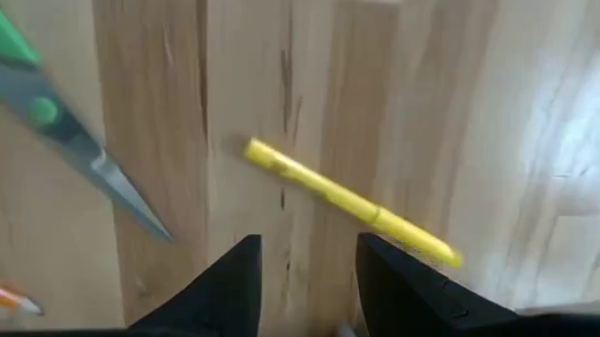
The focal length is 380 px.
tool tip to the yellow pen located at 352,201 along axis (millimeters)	76
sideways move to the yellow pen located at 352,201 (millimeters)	right by 30
